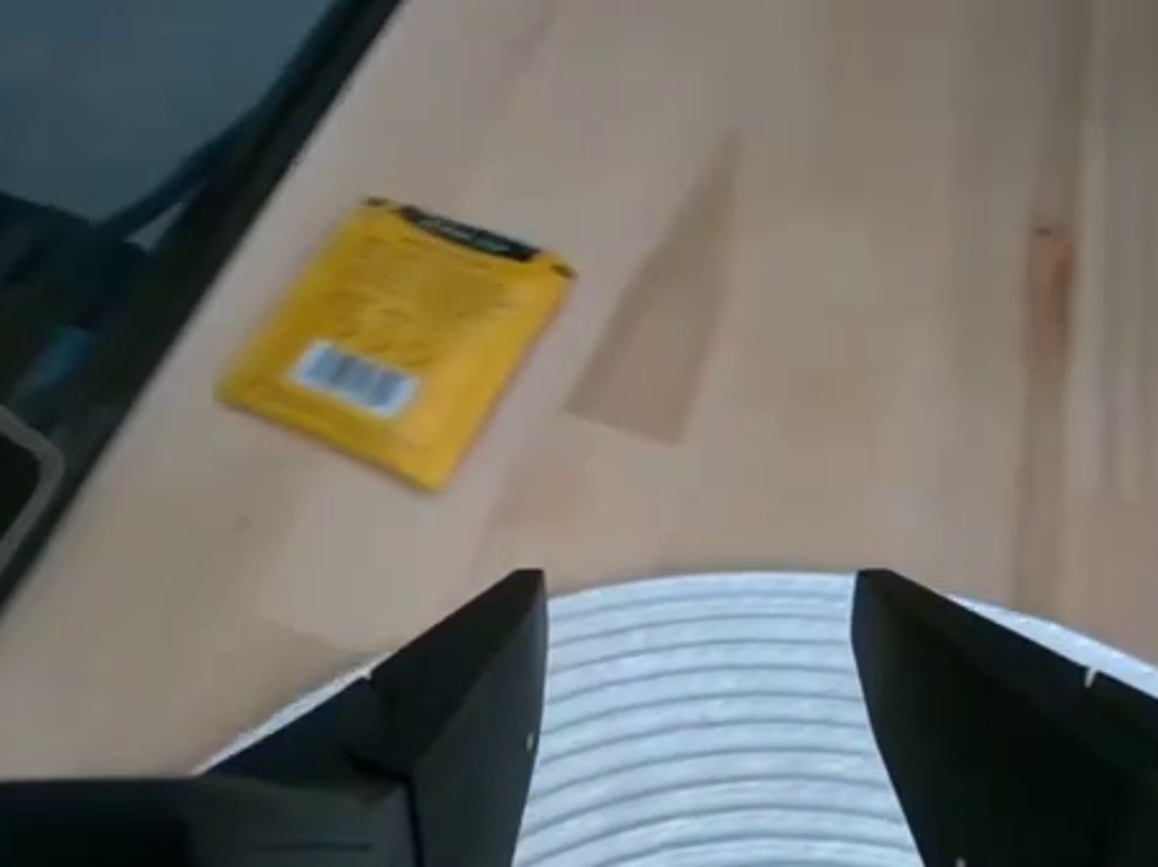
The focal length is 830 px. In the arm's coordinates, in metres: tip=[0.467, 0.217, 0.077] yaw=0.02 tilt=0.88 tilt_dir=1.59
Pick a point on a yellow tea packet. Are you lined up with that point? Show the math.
Yellow tea packet: pixel (379, 359)
Where the gripper would land, going straight down: (689, 727)
Offset right in the picture ≈ -0.074 m
Offset up in the picture ≈ 0.088 m
Picture right, in the arm's axes = (cos(yaw), sin(yaw)) = (cos(0.02), sin(0.02)) = (1.000, 0.020)
Picture up, in the arm's axes = (-sin(yaw), cos(yaw)) = (-0.020, 1.000)
Move = offset right · picture right + offset up · picture up = -0.074 · (1.000, 0.020) + 0.088 · (-0.020, 1.000) = (-0.076, 0.087) m
Target = tip + move = (0.467, 0.217) + (-0.076, 0.087) = (0.391, 0.304) m
Distance to move = √((-0.076)² + 0.087²) = 0.116 m
Lined up (within 0.02 m)? 0.116 ≥ 0.02, so no
